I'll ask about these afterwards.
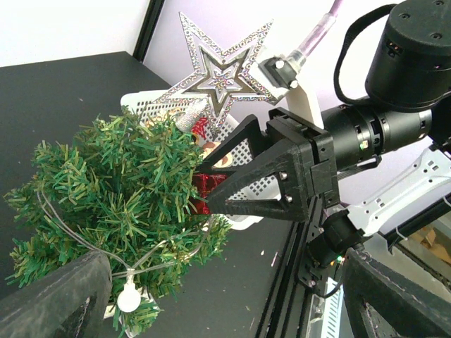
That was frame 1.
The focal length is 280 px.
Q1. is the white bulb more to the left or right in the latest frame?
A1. left

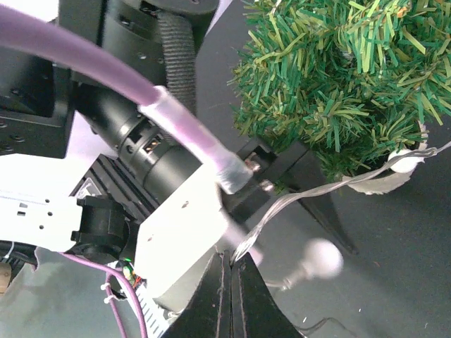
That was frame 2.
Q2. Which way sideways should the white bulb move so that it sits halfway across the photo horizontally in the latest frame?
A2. left

